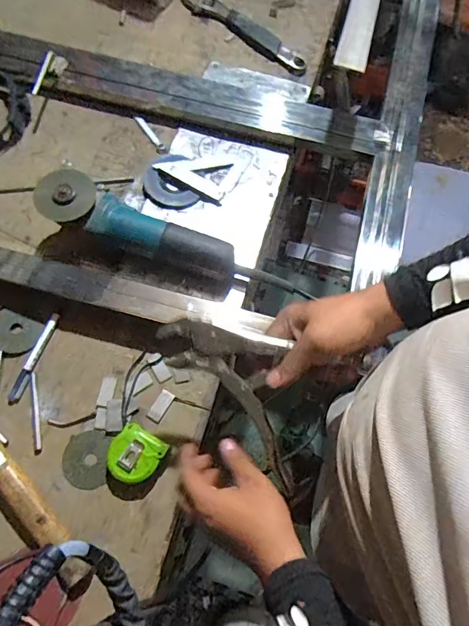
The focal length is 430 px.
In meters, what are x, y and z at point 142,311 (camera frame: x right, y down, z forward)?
(-0.120, -0.001, 0.565)

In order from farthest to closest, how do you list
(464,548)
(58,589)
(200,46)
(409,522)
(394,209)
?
(200,46) > (394,209) > (58,589) > (409,522) > (464,548)

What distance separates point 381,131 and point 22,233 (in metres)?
0.58

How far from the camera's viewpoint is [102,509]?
1.743ft

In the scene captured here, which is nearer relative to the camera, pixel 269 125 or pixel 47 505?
pixel 47 505

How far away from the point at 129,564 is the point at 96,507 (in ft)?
0.25

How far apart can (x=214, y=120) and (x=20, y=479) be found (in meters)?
0.58

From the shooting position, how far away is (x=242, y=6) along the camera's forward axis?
2.513ft

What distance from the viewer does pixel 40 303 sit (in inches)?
23.60

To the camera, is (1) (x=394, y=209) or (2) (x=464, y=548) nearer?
(2) (x=464, y=548)

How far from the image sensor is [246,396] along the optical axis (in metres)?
0.45

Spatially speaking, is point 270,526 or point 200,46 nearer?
point 270,526

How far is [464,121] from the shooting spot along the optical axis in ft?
5.62

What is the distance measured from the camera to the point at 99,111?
0.70 metres

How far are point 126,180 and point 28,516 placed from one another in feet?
1.57

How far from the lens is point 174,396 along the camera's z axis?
22.87 inches

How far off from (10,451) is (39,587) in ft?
0.81

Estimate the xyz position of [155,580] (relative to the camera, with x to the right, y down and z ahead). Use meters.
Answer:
(-0.091, 0.311, 0.502)

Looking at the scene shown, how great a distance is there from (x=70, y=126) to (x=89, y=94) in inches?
2.31

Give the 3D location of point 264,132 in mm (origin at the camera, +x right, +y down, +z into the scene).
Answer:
(47, -288, 688)

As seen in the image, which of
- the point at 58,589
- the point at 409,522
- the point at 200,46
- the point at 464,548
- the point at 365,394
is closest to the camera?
the point at 464,548

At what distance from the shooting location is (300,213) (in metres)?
1.53

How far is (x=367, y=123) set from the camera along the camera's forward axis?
70.1 centimetres
